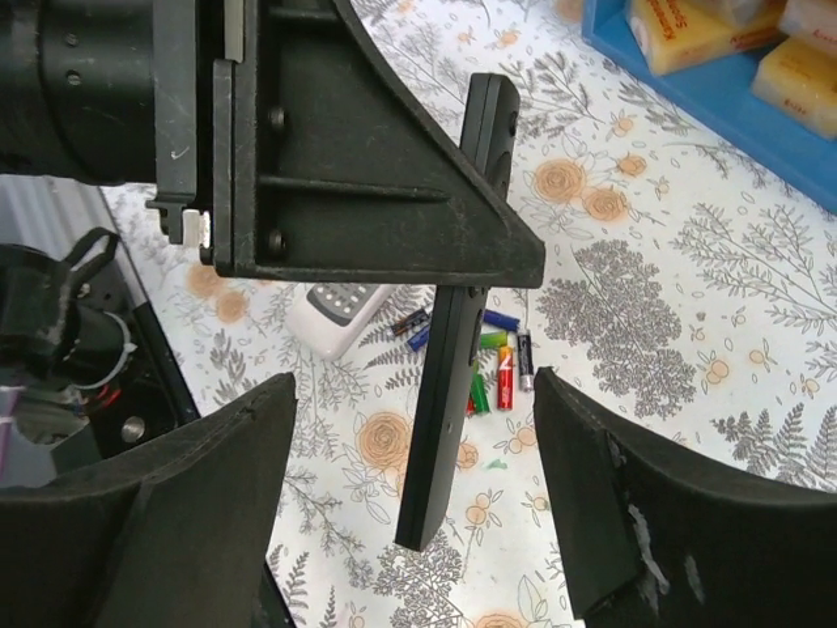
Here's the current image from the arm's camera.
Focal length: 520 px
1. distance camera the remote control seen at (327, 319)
0.385 m
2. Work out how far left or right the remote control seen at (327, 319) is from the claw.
left: 0.068 m
